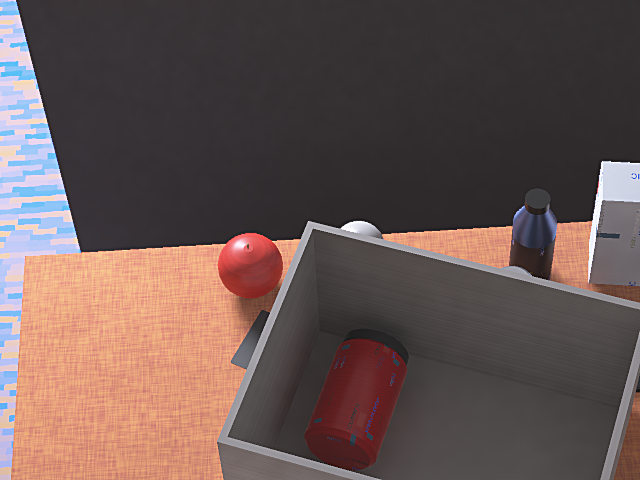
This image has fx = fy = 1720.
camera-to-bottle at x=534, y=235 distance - 2.06 m
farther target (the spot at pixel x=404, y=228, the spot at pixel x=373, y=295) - the spot at pixel x=404, y=228
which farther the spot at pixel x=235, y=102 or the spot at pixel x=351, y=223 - the spot at pixel x=235, y=102
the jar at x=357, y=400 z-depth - 1.97 m
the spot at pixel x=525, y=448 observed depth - 2.03 m
